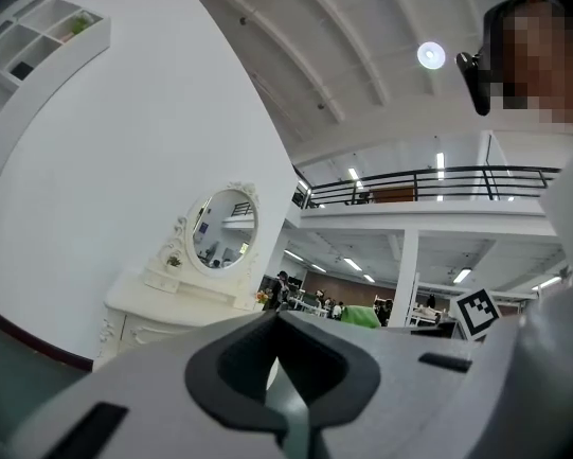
Q1. Between the surface at [357, 372] and the surface at [184, 228], how far is it in inches? Roughly is fine. Use a full sentence.
A1. Going straight from the surface at [184, 228] to the surface at [357, 372] covers 40 inches.

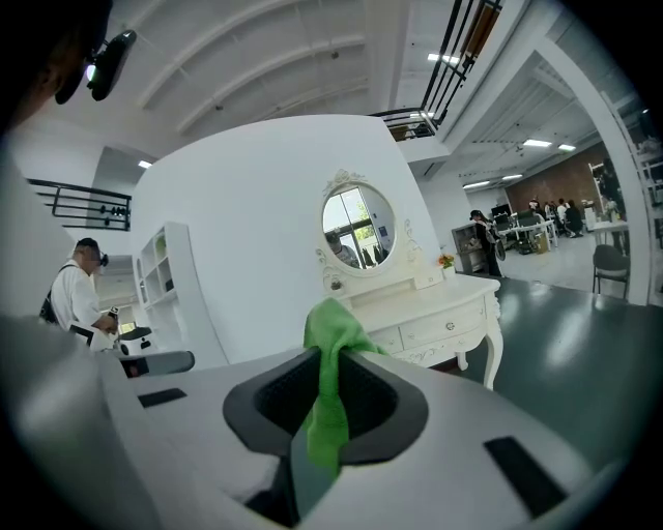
Q2. Between the surface at [420, 181] and the surface at [235, 173], how far is it in inches? Roughly is fine. Use a full sentence.
A2. Going straight from the surface at [235, 173] to the surface at [420, 181] covers 163 inches.

